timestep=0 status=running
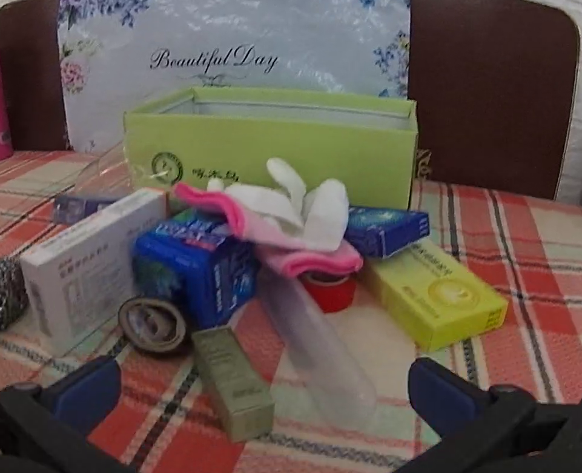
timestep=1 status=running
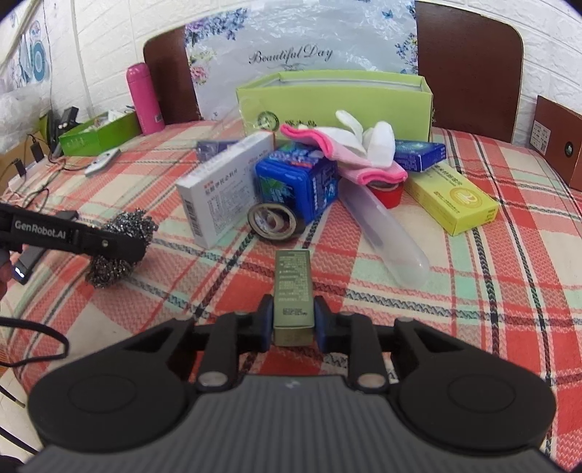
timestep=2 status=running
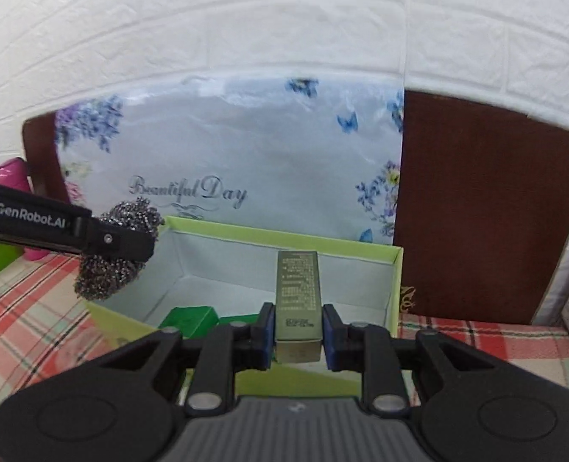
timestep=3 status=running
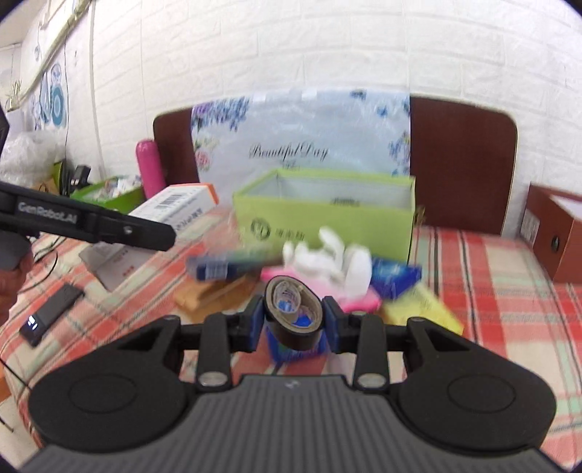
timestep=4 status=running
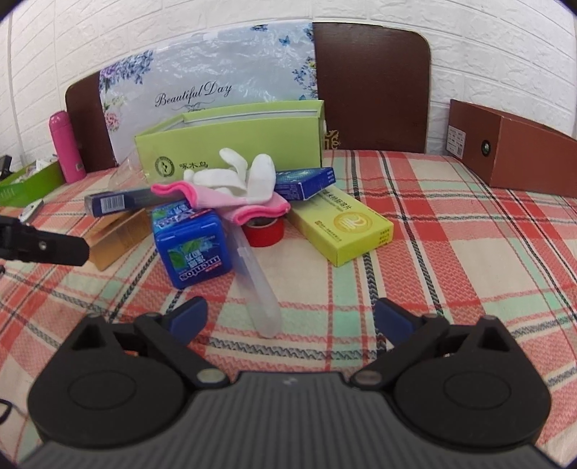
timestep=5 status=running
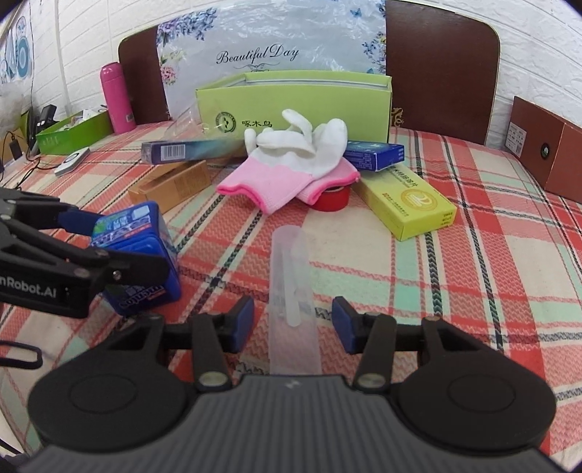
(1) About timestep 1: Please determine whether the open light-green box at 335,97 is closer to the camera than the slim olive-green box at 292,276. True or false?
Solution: False
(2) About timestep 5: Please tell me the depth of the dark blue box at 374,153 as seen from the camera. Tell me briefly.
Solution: Around 23.8 cm.
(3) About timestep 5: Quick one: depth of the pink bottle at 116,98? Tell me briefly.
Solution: It's 50.9 cm away.
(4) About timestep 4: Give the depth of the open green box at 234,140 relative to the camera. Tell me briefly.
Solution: That's 32.8 cm.
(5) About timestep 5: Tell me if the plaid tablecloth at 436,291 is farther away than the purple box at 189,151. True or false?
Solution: False
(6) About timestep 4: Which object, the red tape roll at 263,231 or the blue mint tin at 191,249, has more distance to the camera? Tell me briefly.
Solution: Probably the red tape roll.
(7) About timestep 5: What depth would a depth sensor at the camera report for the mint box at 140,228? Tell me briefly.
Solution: I'd estimate 15.0 cm.
